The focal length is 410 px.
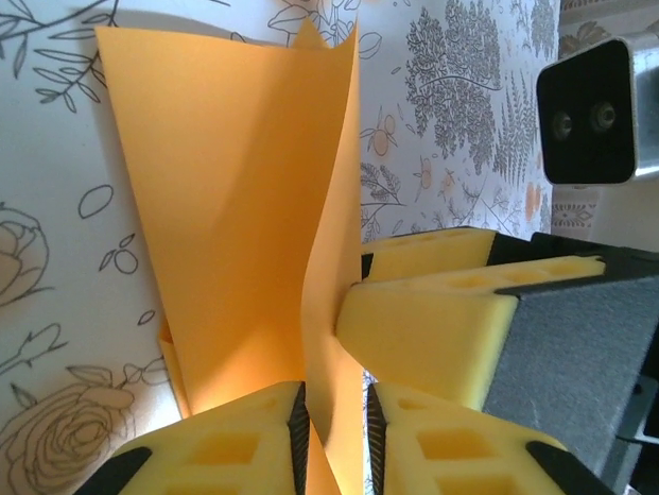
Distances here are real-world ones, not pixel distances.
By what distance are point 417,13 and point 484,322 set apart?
6.34 inches

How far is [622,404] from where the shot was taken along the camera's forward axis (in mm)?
91

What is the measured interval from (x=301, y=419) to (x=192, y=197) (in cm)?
5.4

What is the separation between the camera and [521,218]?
39.1 cm

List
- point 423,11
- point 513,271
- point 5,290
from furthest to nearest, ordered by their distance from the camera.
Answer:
point 423,11 > point 513,271 > point 5,290

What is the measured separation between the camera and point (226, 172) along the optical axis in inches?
4.01

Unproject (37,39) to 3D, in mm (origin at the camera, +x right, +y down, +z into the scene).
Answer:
(-51, -36, 72)

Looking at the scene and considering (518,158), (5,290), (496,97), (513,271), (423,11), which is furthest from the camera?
(518,158)

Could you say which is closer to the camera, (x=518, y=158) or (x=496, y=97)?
(x=496, y=97)

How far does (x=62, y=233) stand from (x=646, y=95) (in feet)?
0.482

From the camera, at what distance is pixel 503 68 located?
0.998ft

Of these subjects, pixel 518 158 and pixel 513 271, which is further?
pixel 518 158

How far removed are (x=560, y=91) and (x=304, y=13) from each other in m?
0.091

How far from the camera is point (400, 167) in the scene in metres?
0.184

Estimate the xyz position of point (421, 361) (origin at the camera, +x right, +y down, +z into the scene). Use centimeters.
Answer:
(2.0, 2.5, 8.9)

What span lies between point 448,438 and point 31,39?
98mm

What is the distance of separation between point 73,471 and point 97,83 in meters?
0.077

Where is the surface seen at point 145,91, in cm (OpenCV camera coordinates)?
(-3.8, -3.2, 8.6)

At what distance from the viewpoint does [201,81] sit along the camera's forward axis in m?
0.095

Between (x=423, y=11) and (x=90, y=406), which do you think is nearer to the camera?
(x=90, y=406)

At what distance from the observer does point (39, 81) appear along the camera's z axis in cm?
7.3

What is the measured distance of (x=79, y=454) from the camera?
82mm

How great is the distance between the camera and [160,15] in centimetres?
9.0
